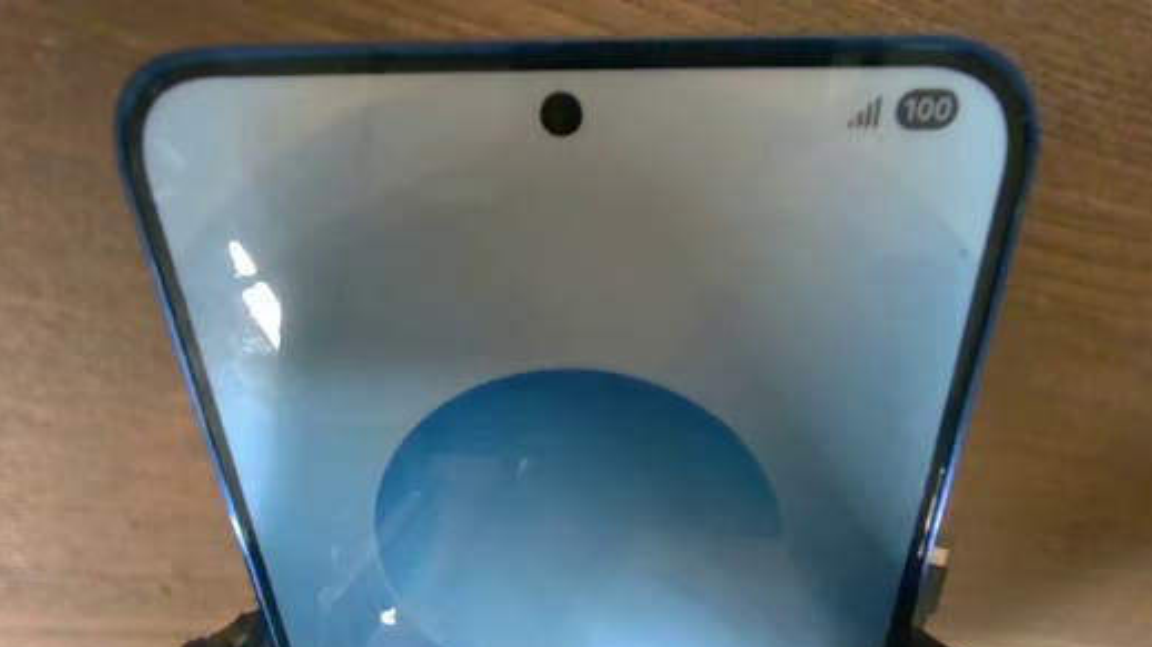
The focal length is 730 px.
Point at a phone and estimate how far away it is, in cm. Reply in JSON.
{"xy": [581, 279], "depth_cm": 6.2}
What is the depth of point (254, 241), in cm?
6.2
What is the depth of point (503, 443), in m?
0.07
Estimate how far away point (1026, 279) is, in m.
0.22
